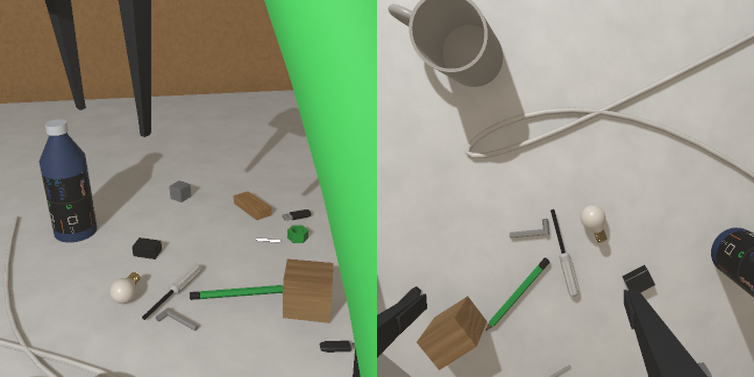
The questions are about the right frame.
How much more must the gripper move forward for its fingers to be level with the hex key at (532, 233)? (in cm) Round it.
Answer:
About 25 cm
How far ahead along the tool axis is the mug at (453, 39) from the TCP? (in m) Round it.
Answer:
About 0.23 m
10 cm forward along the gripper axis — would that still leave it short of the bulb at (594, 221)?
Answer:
Yes
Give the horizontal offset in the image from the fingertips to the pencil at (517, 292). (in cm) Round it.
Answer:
Left 5 cm
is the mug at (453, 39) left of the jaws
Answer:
Yes
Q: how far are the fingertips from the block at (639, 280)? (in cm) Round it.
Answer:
About 28 cm
